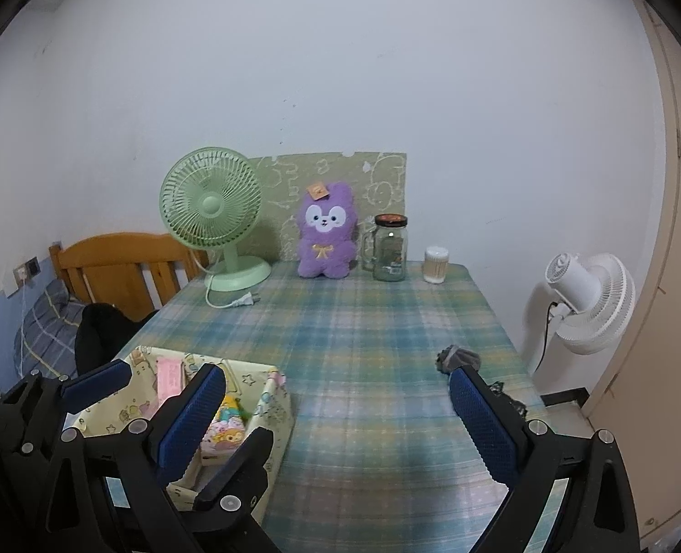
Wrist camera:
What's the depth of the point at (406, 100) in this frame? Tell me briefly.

I'd say 555 millimetres.

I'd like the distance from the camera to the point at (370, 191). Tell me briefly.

The camera is 662 millimetres from the point at (370, 191).

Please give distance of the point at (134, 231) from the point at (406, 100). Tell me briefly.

Close to 898 millimetres.

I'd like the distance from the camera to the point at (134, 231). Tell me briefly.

746 millimetres, roughly.

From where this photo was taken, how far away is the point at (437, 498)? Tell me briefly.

That's 202 millimetres.

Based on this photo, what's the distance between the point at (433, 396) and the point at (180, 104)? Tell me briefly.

The distance is about 882 millimetres.

